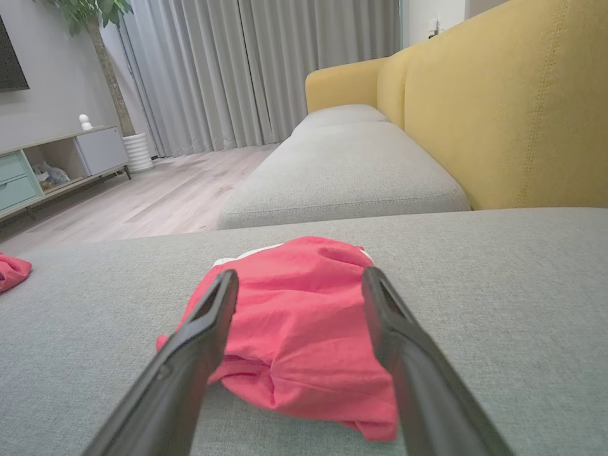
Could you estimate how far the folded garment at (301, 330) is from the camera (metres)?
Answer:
0.18 meters.
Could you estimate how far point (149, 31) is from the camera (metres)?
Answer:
3.48 meters.
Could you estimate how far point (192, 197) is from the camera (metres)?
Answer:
2.12 meters.
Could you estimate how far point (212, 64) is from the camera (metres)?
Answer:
3.56 meters.
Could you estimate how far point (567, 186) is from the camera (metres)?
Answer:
0.53 meters.
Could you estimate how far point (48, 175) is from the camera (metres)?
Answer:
2.30 meters.
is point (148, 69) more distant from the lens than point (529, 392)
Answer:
Yes.
